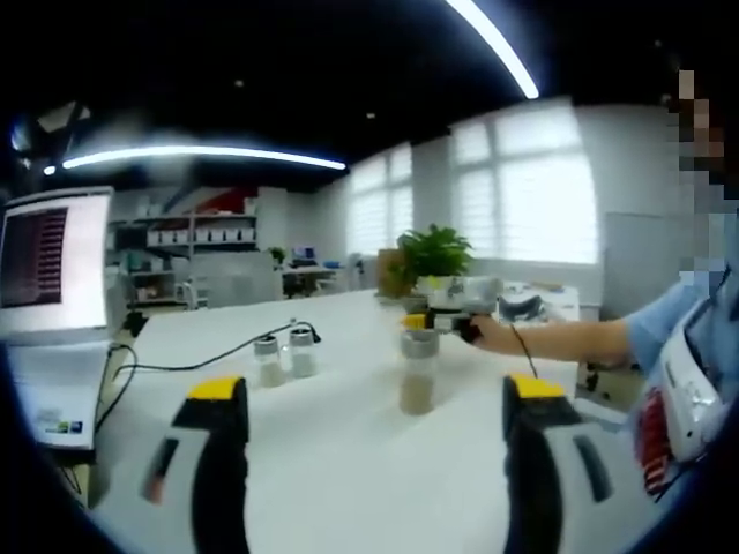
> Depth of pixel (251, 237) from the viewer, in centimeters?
454.3 cm
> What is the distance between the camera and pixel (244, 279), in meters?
1.350 m
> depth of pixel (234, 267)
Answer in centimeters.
133.2 cm
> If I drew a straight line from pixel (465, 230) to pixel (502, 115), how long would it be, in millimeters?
1510 mm
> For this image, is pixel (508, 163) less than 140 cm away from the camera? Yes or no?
No
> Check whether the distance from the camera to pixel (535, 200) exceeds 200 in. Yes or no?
No
